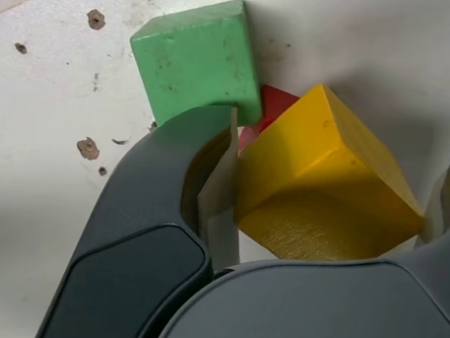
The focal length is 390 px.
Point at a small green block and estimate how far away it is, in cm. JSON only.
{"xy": [195, 59], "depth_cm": 13.9}
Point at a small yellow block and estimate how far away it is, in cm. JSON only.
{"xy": [326, 179], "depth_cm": 10.3}
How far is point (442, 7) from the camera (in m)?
0.164
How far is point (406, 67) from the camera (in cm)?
17.7
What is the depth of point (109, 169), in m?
0.207
